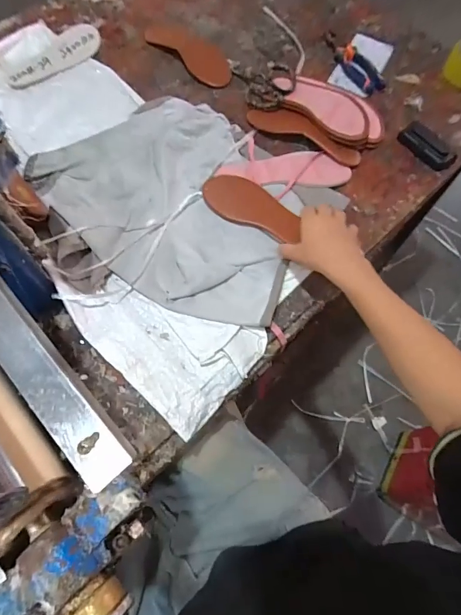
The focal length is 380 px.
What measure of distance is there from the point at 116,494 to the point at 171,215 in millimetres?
473

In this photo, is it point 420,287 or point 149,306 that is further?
point 420,287

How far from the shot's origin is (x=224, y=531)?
53.0 cm

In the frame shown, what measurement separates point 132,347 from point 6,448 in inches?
11.68

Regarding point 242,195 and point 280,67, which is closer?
point 242,195

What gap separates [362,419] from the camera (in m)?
1.27

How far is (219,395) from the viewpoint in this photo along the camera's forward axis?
0.52 meters

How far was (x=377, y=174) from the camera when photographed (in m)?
0.69

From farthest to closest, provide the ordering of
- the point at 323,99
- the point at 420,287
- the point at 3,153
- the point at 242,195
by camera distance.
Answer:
the point at 420,287, the point at 323,99, the point at 242,195, the point at 3,153

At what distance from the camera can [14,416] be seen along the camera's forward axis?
25.6cm

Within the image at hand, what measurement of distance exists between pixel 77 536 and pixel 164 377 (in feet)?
0.95

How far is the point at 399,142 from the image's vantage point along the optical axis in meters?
0.71

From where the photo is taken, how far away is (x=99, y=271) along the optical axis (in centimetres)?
56.4

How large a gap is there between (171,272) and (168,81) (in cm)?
44.9

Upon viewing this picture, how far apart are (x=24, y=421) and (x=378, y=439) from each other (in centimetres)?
125.3

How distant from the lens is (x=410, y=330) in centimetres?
43.3

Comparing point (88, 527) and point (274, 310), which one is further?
point (274, 310)

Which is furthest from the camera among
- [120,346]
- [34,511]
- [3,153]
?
[120,346]

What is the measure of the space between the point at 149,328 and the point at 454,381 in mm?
390

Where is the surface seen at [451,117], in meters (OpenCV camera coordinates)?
(0.443, -0.380, 0.750)

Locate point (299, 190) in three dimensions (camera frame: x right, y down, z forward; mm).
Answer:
(119, -201, 648)

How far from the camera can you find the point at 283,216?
61.5 centimetres

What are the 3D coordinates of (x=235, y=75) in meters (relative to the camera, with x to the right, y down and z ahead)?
(0.011, -0.485, 0.784)
